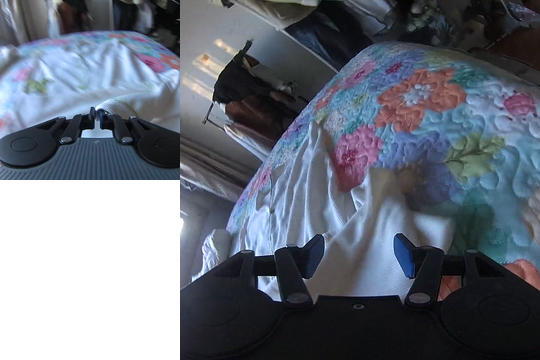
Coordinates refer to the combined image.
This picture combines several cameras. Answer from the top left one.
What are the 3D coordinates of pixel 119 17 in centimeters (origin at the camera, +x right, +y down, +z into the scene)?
(32.4, -83.4, 94.7)

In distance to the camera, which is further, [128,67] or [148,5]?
[148,5]

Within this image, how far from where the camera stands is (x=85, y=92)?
0.29m

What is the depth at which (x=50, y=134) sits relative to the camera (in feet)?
0.21

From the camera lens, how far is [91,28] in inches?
45.35

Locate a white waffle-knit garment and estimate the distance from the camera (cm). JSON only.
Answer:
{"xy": [80, 72], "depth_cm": 35.7}

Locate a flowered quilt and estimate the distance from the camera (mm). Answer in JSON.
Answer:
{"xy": [175, 62], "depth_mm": 365}

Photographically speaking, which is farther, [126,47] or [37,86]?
[126,47]

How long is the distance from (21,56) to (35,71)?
1.395 ft

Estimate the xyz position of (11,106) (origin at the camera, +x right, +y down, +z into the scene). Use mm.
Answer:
(-263, 58, 267)

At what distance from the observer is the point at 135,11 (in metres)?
0.89

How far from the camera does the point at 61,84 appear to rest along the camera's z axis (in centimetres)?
31.9

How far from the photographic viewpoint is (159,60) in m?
0.38

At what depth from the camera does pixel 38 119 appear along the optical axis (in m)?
0.23

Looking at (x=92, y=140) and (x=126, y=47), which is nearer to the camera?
(x=92, y=140)

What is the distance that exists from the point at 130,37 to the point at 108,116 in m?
0.75

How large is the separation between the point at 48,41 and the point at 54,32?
307 millimetres

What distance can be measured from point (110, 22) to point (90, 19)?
28.9cm

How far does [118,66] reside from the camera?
36.4cm
